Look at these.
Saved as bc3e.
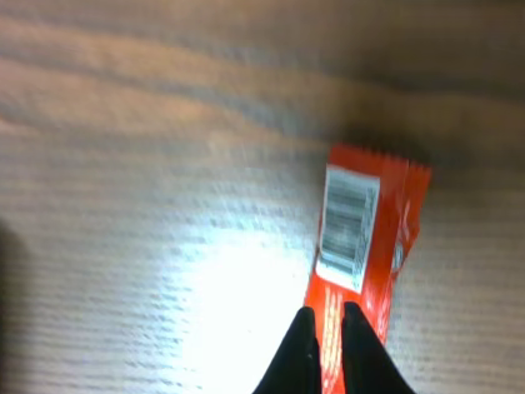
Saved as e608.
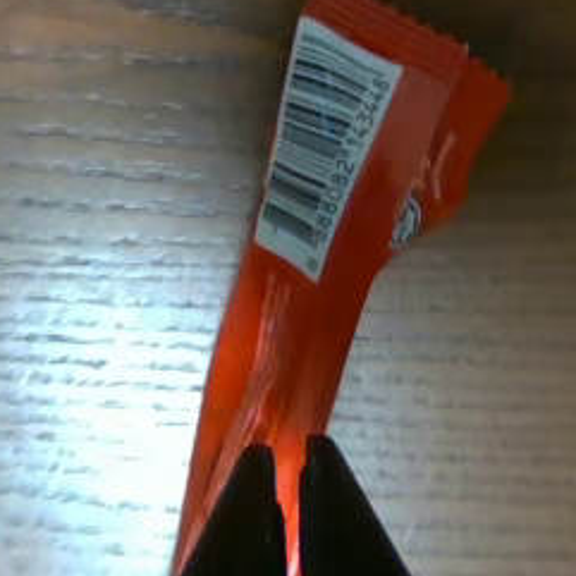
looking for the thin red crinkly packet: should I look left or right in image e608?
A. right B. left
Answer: A. right
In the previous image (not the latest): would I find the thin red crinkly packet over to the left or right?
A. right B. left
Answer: A. right
